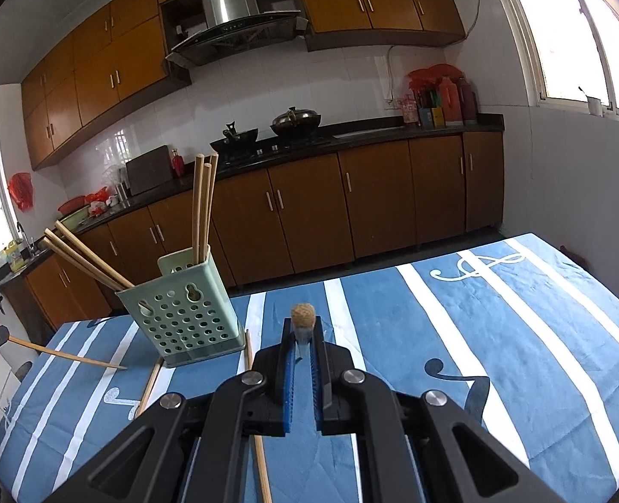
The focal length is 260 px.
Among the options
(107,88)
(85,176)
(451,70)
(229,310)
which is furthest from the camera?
(85,176)

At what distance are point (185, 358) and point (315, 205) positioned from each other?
1.208 meters

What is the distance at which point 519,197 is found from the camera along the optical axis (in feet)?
4.275

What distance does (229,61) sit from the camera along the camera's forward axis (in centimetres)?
150.9

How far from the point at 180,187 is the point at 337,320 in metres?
1.322

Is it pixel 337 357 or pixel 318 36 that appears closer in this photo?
pixel 337 357

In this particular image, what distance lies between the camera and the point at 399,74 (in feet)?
5.285

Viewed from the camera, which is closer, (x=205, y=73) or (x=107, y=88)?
(x=107, y=88)

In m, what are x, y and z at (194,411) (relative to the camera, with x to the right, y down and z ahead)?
(-0.035, 0.049, 0.065)

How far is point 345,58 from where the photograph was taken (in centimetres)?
155.6

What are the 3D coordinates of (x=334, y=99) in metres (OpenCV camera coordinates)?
(0.185, -1.102, 1.694)

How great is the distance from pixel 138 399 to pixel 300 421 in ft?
0.776

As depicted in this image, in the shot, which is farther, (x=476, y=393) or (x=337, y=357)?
(x=476, y=393)

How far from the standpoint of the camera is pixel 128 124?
5.267ft

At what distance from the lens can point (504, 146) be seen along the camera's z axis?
1.311 m

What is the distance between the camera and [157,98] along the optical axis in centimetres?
153.9

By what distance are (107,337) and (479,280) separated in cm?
70.6

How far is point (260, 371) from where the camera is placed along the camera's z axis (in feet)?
0.279

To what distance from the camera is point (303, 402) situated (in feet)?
0.831

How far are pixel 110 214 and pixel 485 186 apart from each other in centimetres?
247.9

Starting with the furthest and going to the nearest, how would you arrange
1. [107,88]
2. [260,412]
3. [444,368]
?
[107,88] → [444,368] → [260,412]

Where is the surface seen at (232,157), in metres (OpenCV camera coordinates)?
(-0.482, -0.599, 1.551)

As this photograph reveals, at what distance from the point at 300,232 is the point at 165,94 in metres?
1.504
